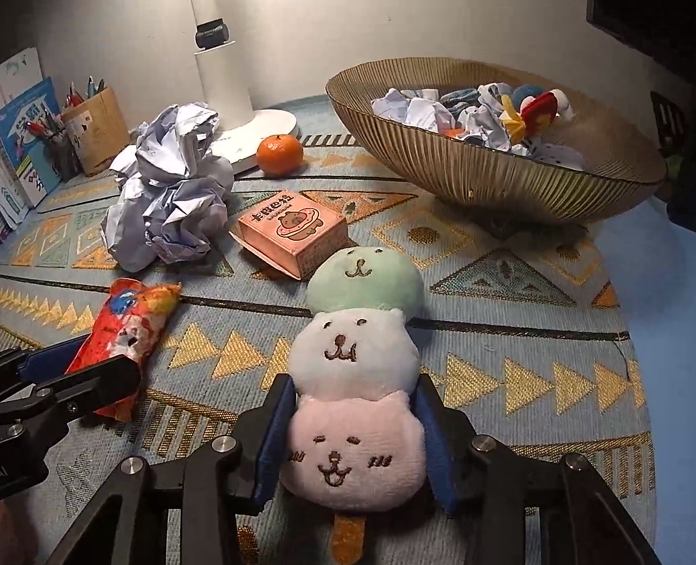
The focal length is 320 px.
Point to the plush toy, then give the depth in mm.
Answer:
(356, 374), 102 mm

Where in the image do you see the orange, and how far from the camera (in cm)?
(279, 153), 23.4 cm

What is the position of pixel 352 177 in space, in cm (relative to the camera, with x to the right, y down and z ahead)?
(0.4, -8.2, 24.1)

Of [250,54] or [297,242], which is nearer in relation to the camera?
[297,242]

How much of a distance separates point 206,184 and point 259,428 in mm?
157

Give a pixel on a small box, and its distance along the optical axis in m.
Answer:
(294,234), 0.170 m

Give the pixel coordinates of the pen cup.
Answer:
(96, 130)

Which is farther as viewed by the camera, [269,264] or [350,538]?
[269,264]

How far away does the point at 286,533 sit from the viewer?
0.091m

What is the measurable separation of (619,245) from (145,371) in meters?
0.324

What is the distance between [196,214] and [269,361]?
94 mm

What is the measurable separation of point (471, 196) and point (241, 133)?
0.250 m

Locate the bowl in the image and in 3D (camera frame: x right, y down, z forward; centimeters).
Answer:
[502, 177], at (6.8, -4.8, 12.5)

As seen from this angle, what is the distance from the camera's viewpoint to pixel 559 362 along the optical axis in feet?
0.415

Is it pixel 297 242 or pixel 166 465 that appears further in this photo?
pixel 297 242

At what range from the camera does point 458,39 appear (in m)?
0.260

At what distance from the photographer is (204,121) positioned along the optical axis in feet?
0.512

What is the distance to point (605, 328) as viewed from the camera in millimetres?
134

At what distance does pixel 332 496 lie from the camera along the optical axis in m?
0.080

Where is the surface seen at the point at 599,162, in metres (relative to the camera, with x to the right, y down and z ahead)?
(0.212, -0.106, 0.195)

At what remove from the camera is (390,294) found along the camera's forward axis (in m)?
0.127

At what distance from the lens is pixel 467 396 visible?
0.123m
